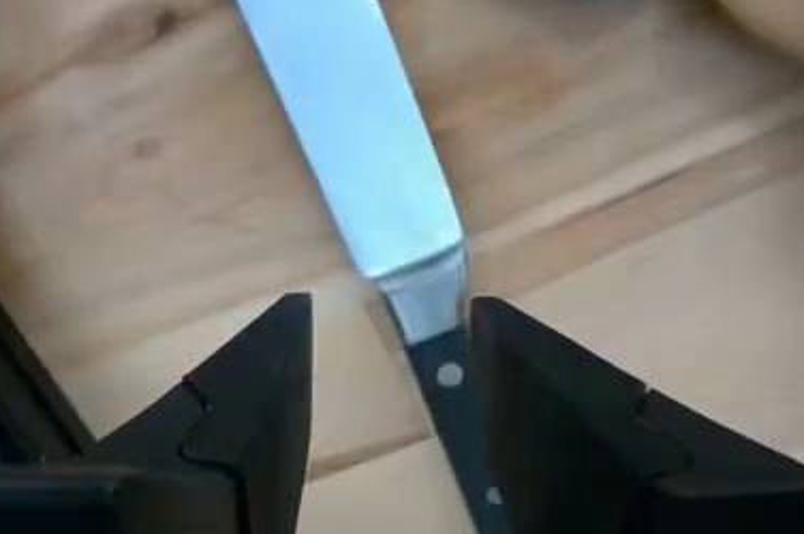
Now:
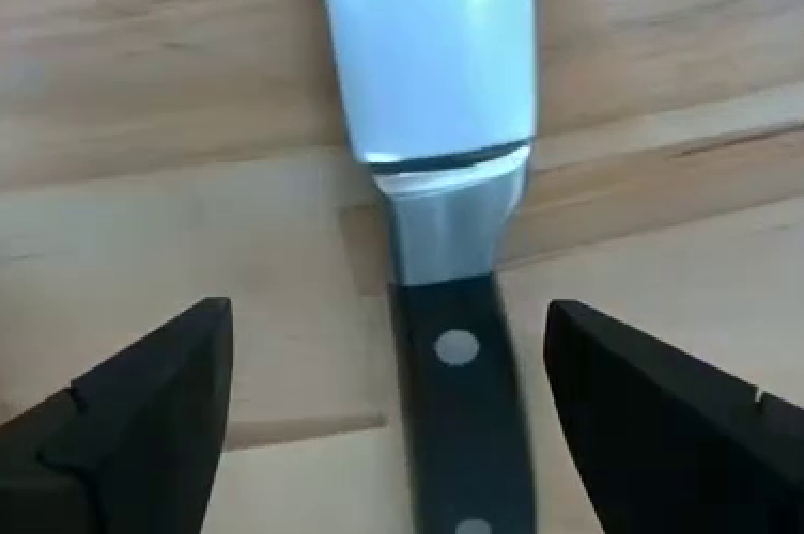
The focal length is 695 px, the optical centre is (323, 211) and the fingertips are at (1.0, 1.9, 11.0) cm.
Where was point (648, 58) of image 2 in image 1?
[525, 175]
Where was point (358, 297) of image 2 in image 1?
[388, 356]
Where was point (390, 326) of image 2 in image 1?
[410, 369]
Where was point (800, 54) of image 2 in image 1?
[620, 150]
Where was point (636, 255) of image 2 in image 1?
[555, 295]
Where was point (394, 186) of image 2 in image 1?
[389, 285]
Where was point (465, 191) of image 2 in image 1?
[431, 279]
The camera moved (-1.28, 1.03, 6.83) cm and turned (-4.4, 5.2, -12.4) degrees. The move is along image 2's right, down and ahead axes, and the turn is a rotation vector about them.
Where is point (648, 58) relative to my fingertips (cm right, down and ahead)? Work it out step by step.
In image 1: (525, 175)
Lens distortion: small
With the camera's turn undone = (525, 175) rotated by (4.4, -5.2, 12.4) degrees = (468, 160)
Parallax in x = 468 − 648 = -180 px
Pixels from centre = 468 − 323 = 145 px
Depth = (focal length × move right − pixels from centre × move ahead) ÷ parallax = (695 × (-1.28) − 145 × 6.83) ÷ (-180) = (-889.6 − 990.35) ÷ (-180) = -1879.95 ÷ (-180) = 10.4 cm
Right of the camera = (x − centre x) × depth ÷ focal length = (648 − 323) × 10.4 ÷ 695 = 4.9 cm
Down from the camera = (y − centre y) × depth ÷ focal length = (58 − 211) × 10.4 ÷ 695 = -2.3 cm
From the fingertips = (right, down, depth) − fingertips = (4.9, -2.3, 10.4) − (1.0, 1.9, 11.0) = (3.9, -4.2, -0.6) cm
Between the fingers? no
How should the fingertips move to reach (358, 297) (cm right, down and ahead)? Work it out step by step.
In image 1: (388, 356)
Lens distortion: small
With the camera's turn undone = (388, 356) rotated by (4.4, -5.2, 12.4) degrees = (298, 305)
Parallax in x = 298 − 358 = -60 px
Pixels from centre = 298 − 323 = -25 px
Depth = (focal length × move right − pixels from centre × move ahead) ÷ parallax = (695 × (-1.28) − (-25) × 6.83) ÷ (-60) = (-889.6 − (-170.75)) ÷ (-60) = -718.85 ÷ (-60) = 12.0 cm
Right of the camera = (x − centre x) × depth ÷ focal length = (358 − 323) × 12.0 ÷ 695 = 0.6 cm
Down from the camera = (y − centre y) × depth ÷ focal length = (297 − 211) × 12.0 ÷ 695 = 1.5 cm
From the fingertips = (right, down, depth) − fingertips = (0.6, 1.5, 12.0) − (1.0, 1.9, 11.0) = (-0.4, -0.4, 1.0) cm
Between the fingers? maybe
